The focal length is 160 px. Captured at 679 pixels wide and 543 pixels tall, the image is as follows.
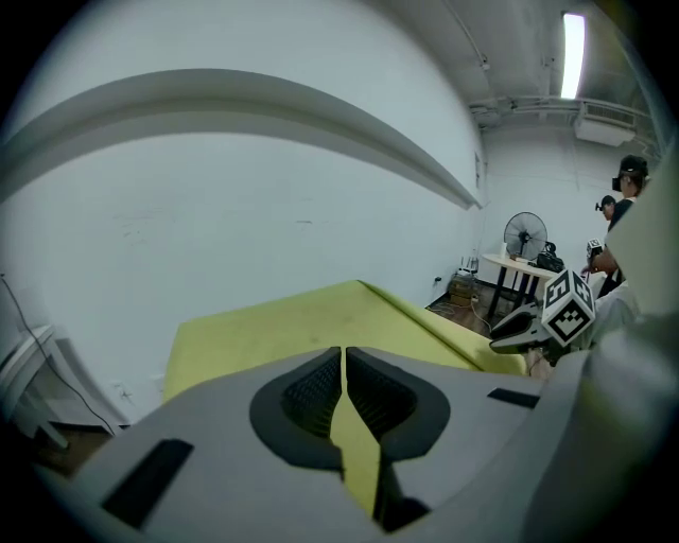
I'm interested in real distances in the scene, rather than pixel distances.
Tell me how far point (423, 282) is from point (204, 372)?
165.9 centimetres

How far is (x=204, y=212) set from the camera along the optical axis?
421mm

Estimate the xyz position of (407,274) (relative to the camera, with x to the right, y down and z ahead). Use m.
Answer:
(0.556, 0.032, 1.244)

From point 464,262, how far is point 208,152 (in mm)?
3143

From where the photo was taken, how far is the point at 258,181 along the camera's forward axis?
0.498m

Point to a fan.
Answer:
[525, 237]

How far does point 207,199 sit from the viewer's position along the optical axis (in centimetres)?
41.6

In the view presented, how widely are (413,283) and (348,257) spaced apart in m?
0.810

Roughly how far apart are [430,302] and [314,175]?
179.2cm

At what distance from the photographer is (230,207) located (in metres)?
0.469

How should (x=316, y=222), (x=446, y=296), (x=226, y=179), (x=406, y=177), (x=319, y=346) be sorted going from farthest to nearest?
1. (x=446, y=296)
2. (x=406, y=177)
3. (x=316, y=222)
4. (x=226, y=179)
5. (x=319, y=346)

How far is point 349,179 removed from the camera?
28.18 inches

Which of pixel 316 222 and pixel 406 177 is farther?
pixel 406 177

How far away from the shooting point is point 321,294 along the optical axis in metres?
0.532

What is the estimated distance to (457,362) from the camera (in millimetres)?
245

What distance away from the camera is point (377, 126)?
0.596 meters

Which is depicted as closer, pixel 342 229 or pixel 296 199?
pixel 296 199

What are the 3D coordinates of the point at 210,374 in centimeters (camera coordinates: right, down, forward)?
(-23.5, 19.1, 21.3)

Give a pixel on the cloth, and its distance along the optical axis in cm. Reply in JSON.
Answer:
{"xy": [288, 323], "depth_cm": 37.4}
